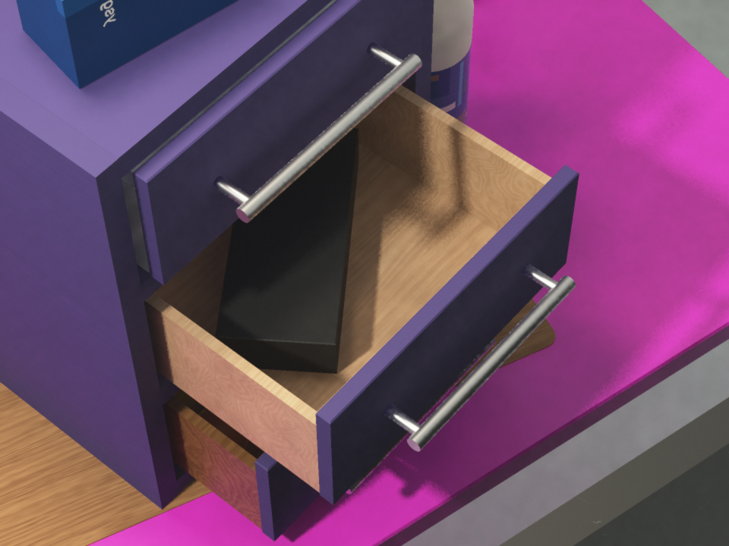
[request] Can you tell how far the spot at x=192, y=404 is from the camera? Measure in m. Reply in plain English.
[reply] Measured from the camera, the spot at x=192, y=404 is 1.36 m away.
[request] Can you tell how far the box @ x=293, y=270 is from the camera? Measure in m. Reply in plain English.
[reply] Measured from the camera, the box @ x=293, y=270 is 1.23 m away.
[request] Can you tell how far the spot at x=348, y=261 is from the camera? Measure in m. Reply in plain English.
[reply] Measured from the camera, the spot at x=348, y=261 is 1.28 m away.
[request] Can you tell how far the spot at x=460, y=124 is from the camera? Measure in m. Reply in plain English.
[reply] Measured from the camera, the spot at x=460, y=124 is 1.25 m away.
